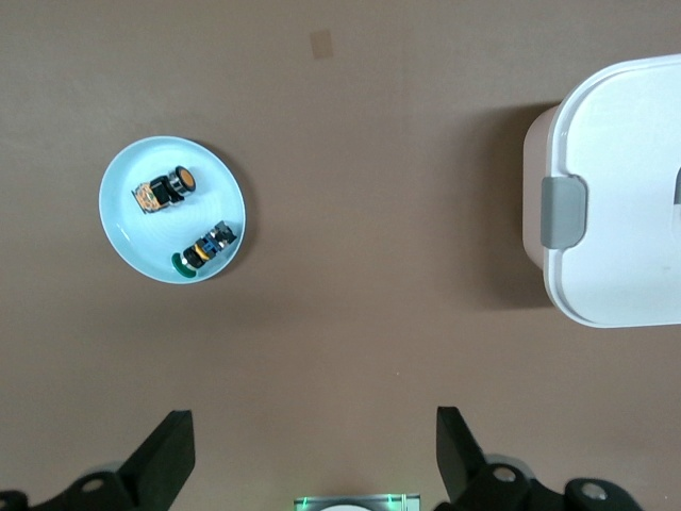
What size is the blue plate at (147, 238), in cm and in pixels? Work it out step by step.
Physical size ≈ 18.6 cm
Edge pixels: (117, 155), (227, 265)
Size in the image = √((227 - 117)² + (265 - 155)²) = 156 px
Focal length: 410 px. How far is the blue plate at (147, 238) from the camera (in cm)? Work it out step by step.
Depth = focal length × physical size / size in the image = 410 × 18.6 / 156 = 48.9 cm
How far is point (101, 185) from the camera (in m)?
0.504
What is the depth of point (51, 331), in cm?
57.9
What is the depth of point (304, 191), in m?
0.517
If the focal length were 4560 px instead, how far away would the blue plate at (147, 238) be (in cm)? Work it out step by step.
Depth = focal length × physical size / size in the image = 4560 × 18.6 / 156 = 543.7 cm
